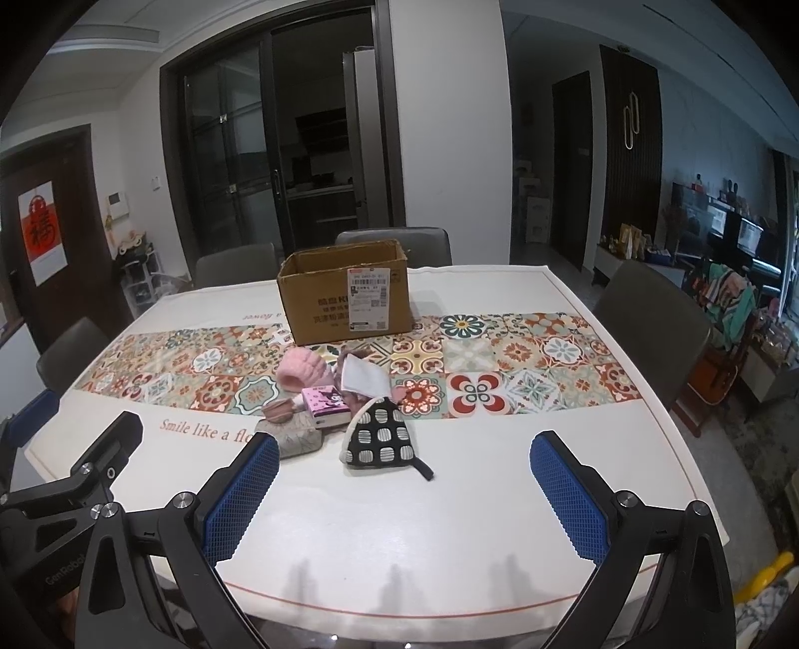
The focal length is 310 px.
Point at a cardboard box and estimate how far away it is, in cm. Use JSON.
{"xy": [323, 285], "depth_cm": 51.8}
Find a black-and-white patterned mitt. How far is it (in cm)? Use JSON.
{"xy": [378, 438], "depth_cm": 35.1}
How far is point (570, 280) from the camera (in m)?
2.507
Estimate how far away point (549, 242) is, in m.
3.422
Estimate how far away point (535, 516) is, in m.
0.278
